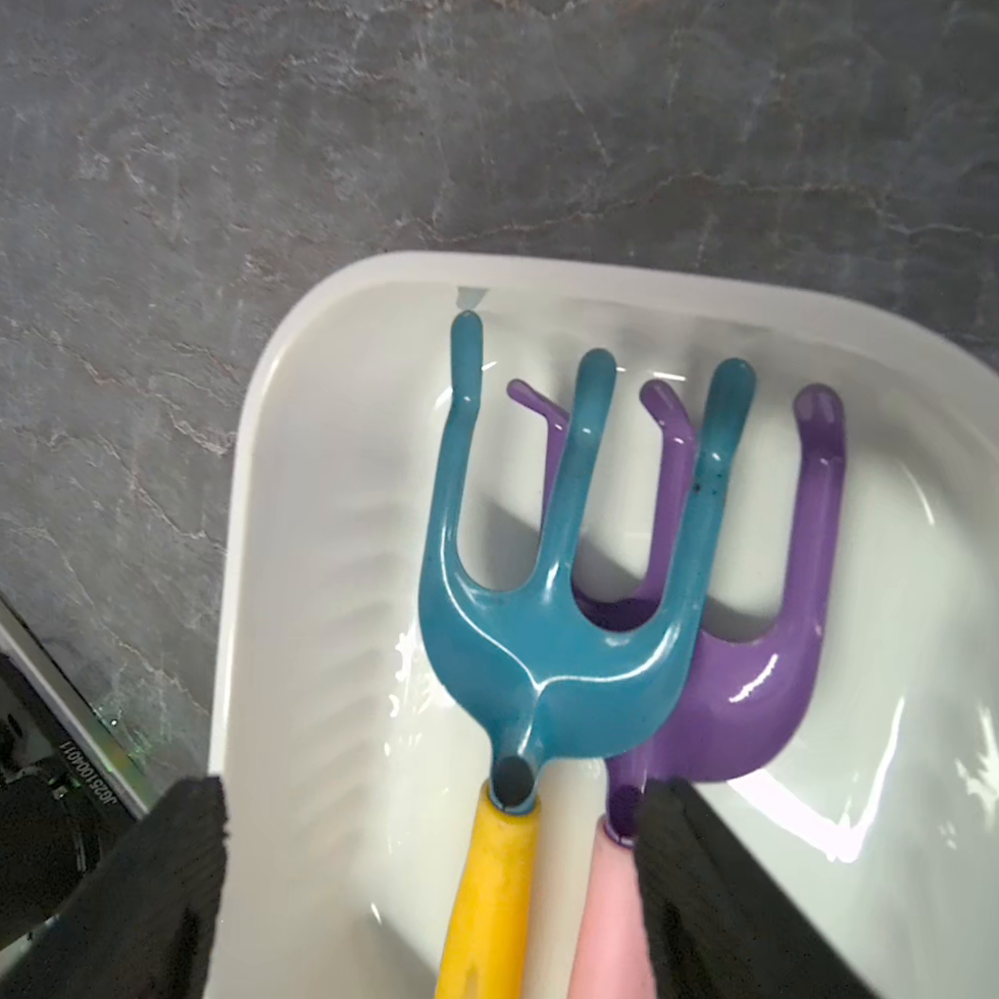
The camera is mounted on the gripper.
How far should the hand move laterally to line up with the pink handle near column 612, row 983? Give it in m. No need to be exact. 0.05 to the right
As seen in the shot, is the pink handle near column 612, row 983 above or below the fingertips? below
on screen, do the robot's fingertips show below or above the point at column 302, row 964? above
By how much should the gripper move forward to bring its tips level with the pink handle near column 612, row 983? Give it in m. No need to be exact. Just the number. 0.03
